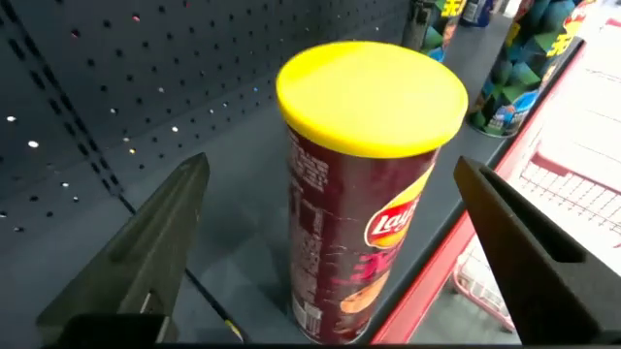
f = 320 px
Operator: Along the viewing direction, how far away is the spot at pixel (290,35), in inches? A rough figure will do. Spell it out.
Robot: seventeen inches
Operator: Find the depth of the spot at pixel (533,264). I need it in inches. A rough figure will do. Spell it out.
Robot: three inches
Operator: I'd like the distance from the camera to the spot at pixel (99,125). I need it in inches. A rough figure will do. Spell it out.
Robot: twelve inches
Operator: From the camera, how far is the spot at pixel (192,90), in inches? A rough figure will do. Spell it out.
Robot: fourteen inches
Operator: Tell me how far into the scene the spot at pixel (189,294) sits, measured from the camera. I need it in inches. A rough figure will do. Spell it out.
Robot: eleven inches
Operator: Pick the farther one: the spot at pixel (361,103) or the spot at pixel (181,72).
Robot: the spot at pixel (181,72)
